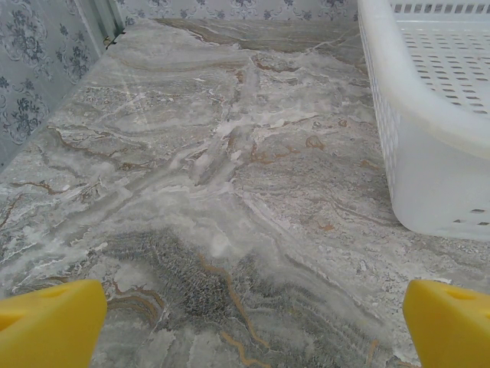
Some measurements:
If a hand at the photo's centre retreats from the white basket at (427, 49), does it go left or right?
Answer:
left
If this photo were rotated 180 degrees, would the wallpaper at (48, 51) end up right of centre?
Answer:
yes
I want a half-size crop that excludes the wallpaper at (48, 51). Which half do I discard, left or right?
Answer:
left
